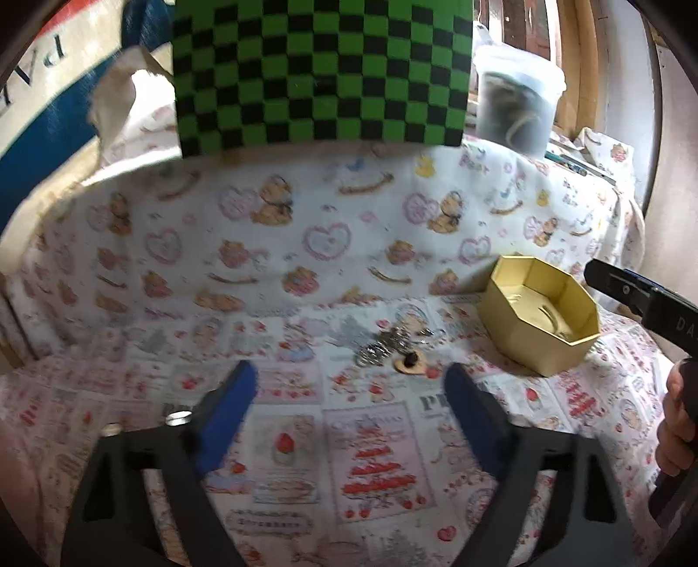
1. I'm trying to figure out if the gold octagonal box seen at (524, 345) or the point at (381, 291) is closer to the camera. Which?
Between the gold octagonal box seen at (524, 345) and the point at (381, 291), the one more in the foreground is the gold octagonal box seen at (524, 345).
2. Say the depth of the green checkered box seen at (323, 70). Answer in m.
In camera coordinates, the green checkered box seen at (323, 70) has a depth of 0.105 m.
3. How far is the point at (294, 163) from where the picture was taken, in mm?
From the viewpoint of this photo, the point at (294, 163) is 157 mm away.
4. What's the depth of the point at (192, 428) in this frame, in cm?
The camera is separated from the point at (192, 428) by 6.0 cm.
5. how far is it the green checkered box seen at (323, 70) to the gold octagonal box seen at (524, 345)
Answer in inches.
Taking depth into account, the green checkered box seen at (323, 70) and the gold octagonal box seen at (524, 345) are 9.0 in apart.
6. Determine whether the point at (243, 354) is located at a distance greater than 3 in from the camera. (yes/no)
yes
